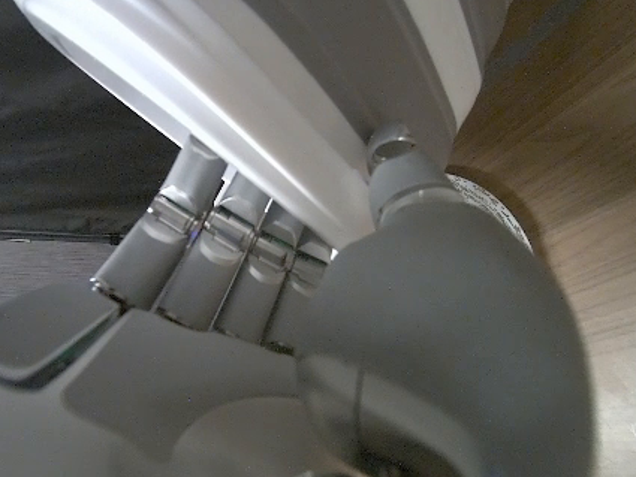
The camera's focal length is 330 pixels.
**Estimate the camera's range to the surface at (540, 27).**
13.3 in

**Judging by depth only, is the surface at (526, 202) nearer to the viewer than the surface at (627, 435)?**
nope

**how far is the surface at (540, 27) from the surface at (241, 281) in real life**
14.4 in

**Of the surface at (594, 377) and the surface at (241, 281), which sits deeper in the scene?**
the surface at (594, 377)

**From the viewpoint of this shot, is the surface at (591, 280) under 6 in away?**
nope

